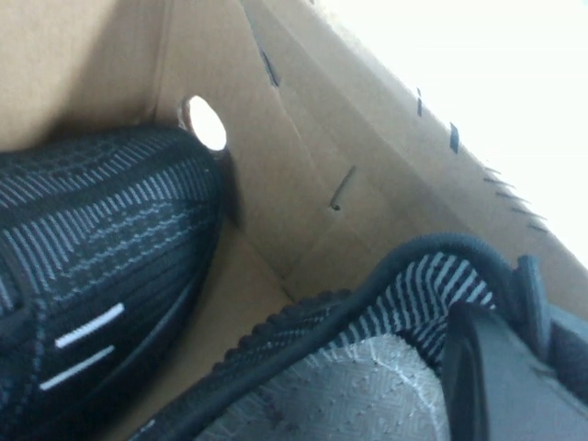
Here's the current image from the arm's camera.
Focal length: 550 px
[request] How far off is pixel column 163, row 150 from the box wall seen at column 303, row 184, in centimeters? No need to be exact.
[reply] Around 5 cm.
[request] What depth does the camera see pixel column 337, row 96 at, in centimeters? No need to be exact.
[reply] Around 17 cm.
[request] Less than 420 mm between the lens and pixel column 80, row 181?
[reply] yes
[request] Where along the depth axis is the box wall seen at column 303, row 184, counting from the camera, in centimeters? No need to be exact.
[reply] Roughly 20 cm from the viewpoint.
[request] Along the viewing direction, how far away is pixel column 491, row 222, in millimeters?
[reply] 145 mm from the camera.
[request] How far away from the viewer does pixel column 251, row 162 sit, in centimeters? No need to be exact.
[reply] Around 22 cm.
